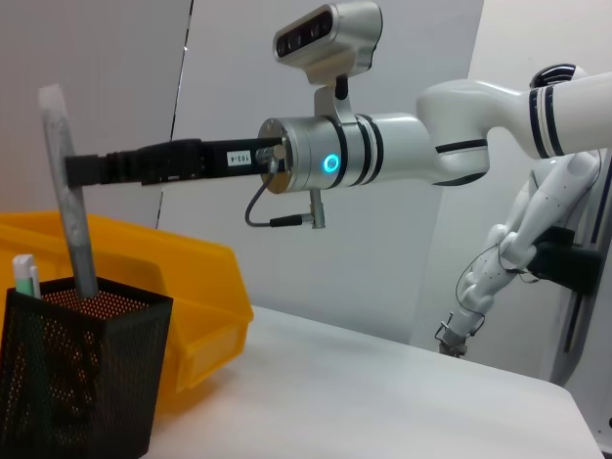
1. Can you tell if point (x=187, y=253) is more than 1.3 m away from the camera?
No.
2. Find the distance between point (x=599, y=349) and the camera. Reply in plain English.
Measured from the camera, point (x=599, y=349) is 1.842 m away.
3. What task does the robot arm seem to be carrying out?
It seems to be putting a long grey object into a black mesh holder or taking it out.
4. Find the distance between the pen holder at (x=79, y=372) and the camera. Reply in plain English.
The distance between the lens and the pen holder at (x=79, y=372) is 0.341 m.
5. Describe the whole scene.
A white robot arm with a black gripper reaches in from the right and holds a long grey object at a black mesh holder on a white table. A yellow-orange plastic bin sits behind the holder. Pale grey panels form the background, and another white robot arm is visible at the right.
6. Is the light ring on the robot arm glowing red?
No, the light ring is glowing blue.
